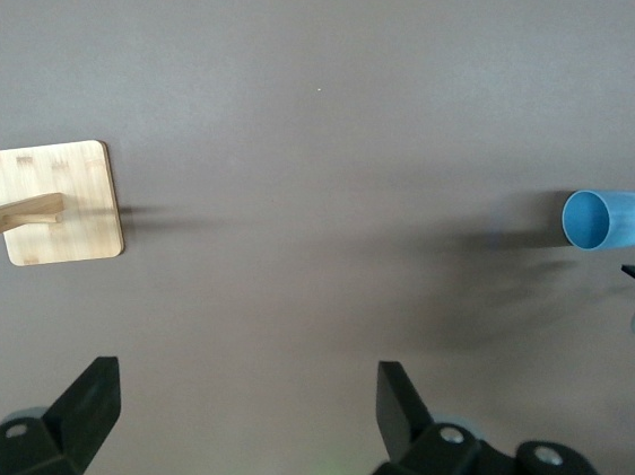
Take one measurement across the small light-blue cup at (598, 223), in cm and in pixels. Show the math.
True size ≈ 7.4 cm
Endpoints: (598, 190), (598, 249)
Size in the image = 249 - 190 = 59 px
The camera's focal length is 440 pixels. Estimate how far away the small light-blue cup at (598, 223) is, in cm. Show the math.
Depth = focal length × true size / size in the image = 440 × 7.4 / 59 = 55.2 cm
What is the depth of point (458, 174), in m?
0.586
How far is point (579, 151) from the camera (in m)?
0.579
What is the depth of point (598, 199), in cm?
55.2
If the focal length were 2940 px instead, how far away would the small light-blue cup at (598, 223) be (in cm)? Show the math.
Depth = focal length × true size / size in the image = 2940 × 7.4 / 59 = 368.7 cm
